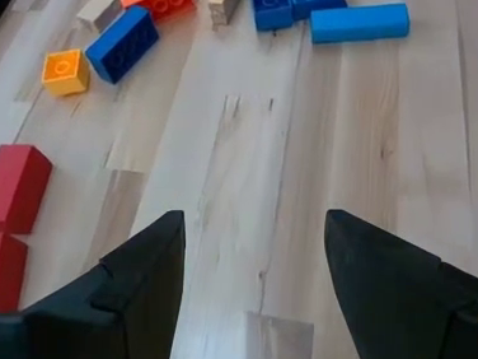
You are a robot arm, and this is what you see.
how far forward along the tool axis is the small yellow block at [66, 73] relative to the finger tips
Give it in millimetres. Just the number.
262
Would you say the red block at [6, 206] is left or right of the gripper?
left
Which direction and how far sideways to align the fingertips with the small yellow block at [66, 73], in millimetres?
left by 140
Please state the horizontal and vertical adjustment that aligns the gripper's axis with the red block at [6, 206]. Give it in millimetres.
left by 156, down by 73
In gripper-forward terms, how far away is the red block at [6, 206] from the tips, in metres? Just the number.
0.160
